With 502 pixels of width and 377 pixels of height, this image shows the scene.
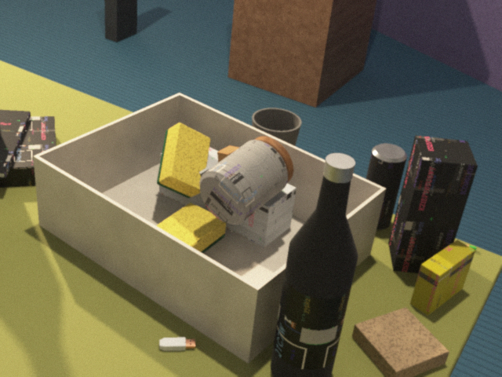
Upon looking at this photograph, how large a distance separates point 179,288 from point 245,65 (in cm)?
269.3

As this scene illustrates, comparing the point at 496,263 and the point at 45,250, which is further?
the point at 496,263

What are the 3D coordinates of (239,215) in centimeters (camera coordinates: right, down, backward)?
(-1.5, 3.7, -98.4)

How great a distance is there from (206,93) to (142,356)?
103.92 inches

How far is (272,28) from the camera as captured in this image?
3350mm

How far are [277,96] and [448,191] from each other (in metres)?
2.532

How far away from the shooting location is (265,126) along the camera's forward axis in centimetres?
123.2

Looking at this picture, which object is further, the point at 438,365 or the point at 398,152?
the point at 398,152

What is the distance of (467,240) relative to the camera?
264.6 cm

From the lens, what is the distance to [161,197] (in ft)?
3.835

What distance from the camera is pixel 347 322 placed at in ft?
3.191

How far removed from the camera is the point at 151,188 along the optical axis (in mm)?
1189

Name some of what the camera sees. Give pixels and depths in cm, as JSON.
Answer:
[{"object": "sponge", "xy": [183, 160], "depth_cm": 108.9}, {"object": "can", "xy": [387, 177], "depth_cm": 109.3}]

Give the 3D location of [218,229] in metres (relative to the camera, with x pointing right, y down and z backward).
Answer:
(-0.048, 0.061, -1.070)

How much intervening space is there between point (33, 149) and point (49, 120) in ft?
0.331

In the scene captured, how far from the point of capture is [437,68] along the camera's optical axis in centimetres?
395.5

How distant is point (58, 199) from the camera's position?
1022mm

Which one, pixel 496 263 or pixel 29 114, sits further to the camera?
pixel 29 114
